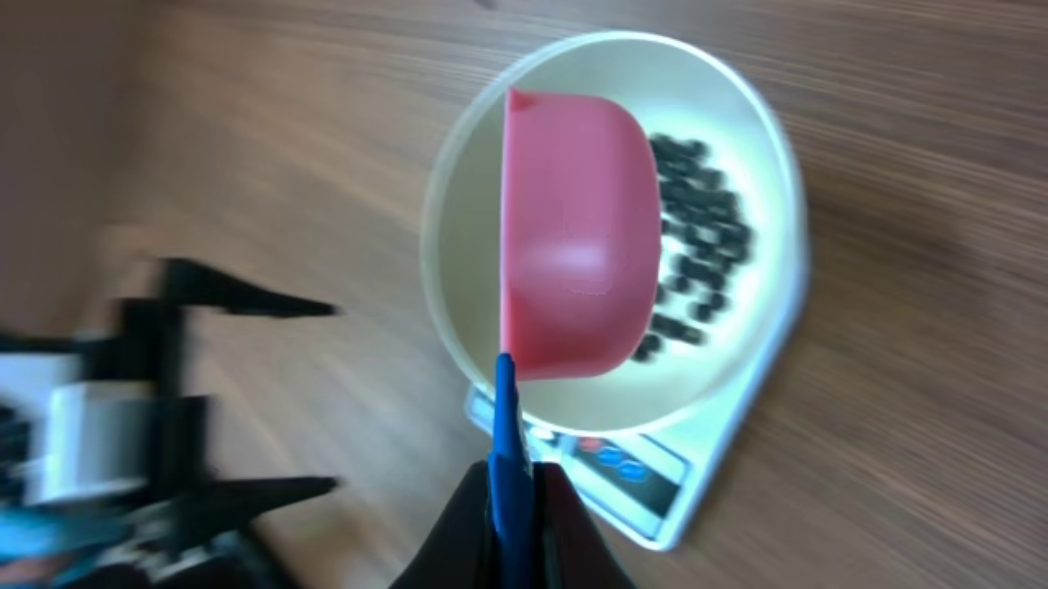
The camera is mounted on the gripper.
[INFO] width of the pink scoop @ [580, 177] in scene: 3.5 centimeters
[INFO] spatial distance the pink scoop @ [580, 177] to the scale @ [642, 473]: 22.0 centimeters
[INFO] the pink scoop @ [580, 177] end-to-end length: 6.7 centimeters
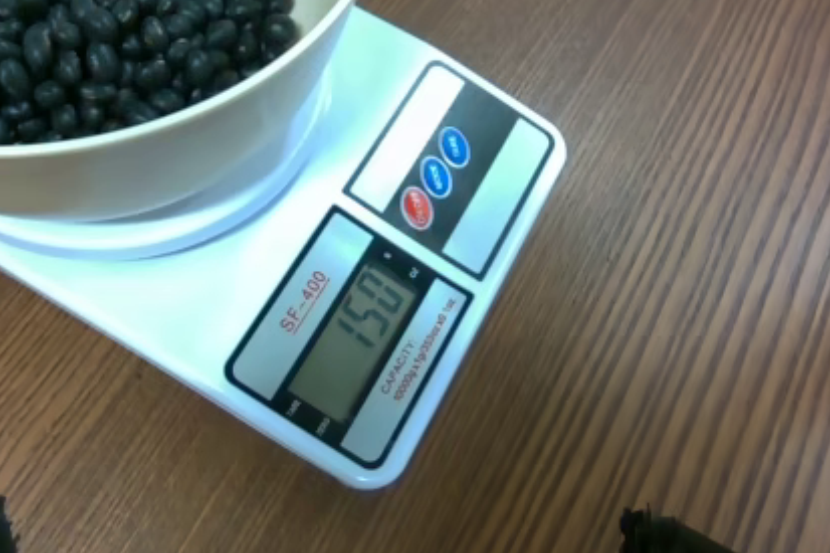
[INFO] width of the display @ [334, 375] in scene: 2.0 centimeters
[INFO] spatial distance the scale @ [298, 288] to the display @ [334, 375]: 3.0 centimeters
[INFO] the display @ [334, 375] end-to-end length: 5.0 centimeters
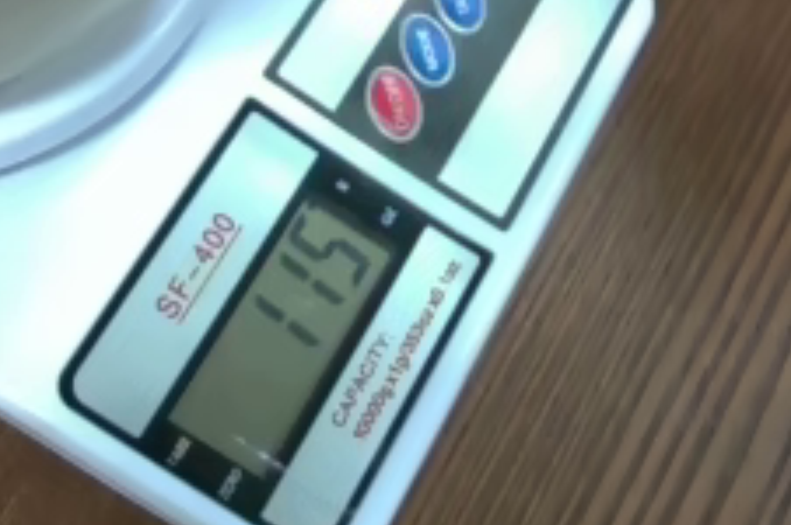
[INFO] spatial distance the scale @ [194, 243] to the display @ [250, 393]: 2.9 centimeters
